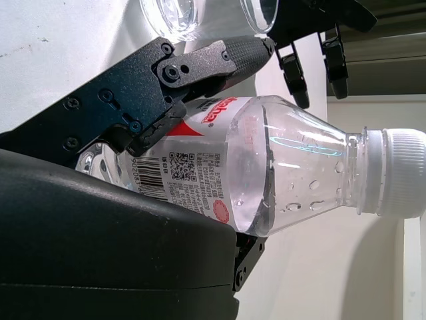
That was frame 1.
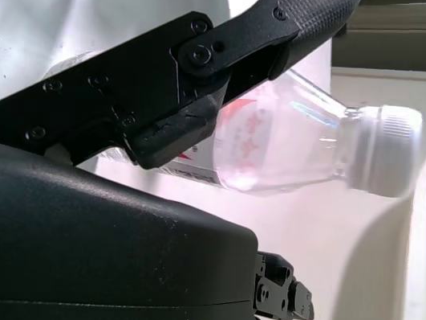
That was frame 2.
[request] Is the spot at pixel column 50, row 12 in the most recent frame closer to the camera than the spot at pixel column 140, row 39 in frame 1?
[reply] Yes.
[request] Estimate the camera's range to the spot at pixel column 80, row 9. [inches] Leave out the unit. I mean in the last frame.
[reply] 7.0
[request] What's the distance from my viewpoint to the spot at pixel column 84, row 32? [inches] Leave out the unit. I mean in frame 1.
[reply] 6.3
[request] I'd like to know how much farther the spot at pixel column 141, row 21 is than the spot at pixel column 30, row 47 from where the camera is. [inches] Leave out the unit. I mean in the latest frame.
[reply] 2.5
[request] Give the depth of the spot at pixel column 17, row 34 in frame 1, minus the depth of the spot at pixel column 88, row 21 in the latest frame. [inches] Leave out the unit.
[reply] -2.1
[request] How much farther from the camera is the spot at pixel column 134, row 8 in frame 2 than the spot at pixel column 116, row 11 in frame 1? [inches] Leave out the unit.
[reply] 1.5
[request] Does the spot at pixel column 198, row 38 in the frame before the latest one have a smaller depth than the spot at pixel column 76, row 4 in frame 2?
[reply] No.
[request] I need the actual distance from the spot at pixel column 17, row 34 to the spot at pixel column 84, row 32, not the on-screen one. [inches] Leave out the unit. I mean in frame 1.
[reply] 1.5
